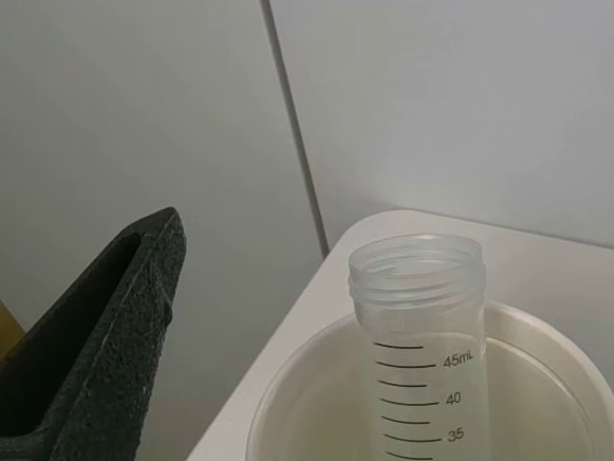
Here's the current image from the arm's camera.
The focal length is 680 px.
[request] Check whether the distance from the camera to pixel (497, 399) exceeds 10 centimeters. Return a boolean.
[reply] True
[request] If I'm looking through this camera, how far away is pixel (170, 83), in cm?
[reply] 36.6 centimeters
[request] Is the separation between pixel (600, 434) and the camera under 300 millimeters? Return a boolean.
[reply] True
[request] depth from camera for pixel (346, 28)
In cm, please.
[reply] 28.2 centimeters
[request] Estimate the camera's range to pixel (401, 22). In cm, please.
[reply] 26.8 centimeters
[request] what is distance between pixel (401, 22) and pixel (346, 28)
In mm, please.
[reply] 25 millimeters
